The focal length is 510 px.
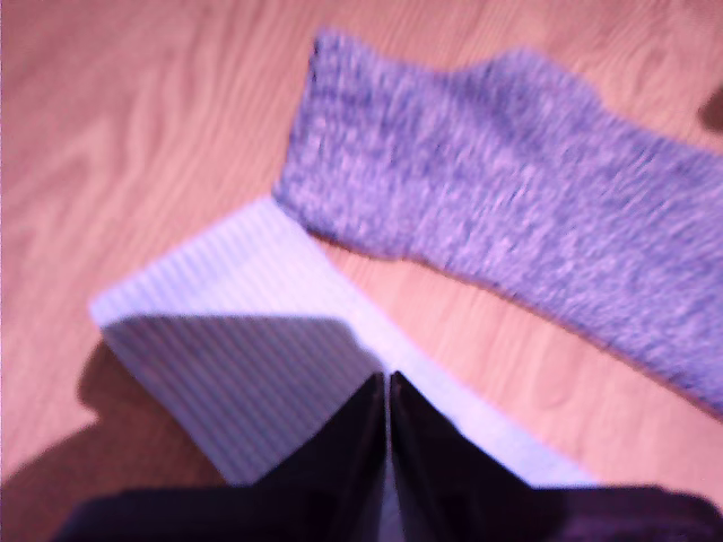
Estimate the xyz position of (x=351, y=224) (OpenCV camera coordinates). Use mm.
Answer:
(-6, -17, 163)

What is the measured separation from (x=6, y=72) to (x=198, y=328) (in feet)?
0.491

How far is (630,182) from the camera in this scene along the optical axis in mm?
183

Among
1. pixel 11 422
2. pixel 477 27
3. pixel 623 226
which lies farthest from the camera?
pixel 477 27

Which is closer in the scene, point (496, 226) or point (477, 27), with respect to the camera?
point (496, 226)

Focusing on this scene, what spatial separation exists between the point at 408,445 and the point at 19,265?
5.91 inches

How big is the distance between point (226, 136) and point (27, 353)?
10.2cm

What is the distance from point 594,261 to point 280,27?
16.4 cm

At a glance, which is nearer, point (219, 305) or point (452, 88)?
point (219, 305)

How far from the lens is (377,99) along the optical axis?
6.95 inches

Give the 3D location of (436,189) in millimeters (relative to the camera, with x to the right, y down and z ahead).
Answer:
(24, -32, 183)

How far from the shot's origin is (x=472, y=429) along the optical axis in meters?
0.150

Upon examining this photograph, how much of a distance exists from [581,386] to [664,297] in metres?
0.040

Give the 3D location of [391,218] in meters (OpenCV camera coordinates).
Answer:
(0.007, -0.019, 0.165)

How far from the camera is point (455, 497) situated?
0.064 metres

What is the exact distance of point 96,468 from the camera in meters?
0.145

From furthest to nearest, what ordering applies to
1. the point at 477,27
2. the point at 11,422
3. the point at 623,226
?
the point at 477,27 > the point at 623,226 > the point at 11,422

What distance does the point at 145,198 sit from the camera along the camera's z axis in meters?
0.185

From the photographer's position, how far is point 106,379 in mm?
156

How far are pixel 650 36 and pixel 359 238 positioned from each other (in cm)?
17.3

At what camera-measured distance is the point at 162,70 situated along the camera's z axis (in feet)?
0.698

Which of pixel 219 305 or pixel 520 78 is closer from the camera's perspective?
pixel 219 305

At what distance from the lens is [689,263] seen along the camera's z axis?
0.170 m
